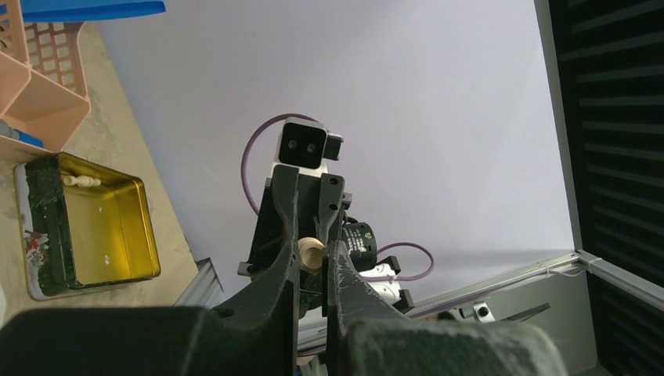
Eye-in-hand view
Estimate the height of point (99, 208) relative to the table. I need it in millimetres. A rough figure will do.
0 mm
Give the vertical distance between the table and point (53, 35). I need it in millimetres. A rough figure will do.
61 mm
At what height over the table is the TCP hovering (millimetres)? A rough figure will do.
341 mm
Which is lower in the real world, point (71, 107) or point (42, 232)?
point (42, 232)
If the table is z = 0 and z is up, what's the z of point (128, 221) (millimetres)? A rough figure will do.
18 mm
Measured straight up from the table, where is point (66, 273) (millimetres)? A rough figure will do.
43 mm
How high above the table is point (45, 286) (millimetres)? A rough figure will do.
16 mm
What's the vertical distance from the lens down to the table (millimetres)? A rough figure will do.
355 mm
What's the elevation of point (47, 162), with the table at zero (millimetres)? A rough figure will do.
41 mm
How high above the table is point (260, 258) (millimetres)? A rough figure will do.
287 mm
